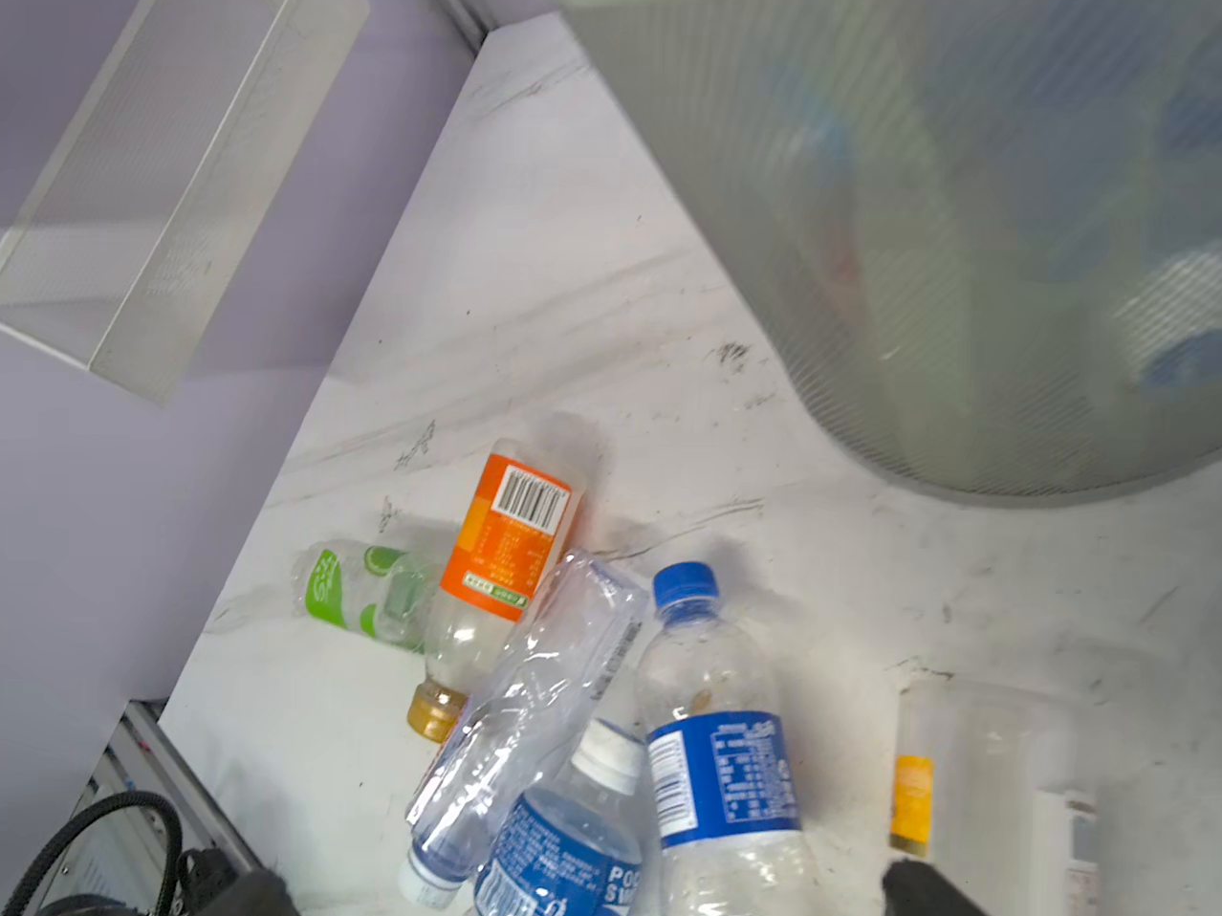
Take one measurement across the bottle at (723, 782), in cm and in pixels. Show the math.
True span ≈ 5.3 cm
Edge pixels: (655, 799), (789, 767)
Apparent span = √((789 − 655)² + (799 − 767)²) = 138 px
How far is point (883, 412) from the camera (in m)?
0.236
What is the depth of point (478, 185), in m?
0.575
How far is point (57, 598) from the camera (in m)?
0.540
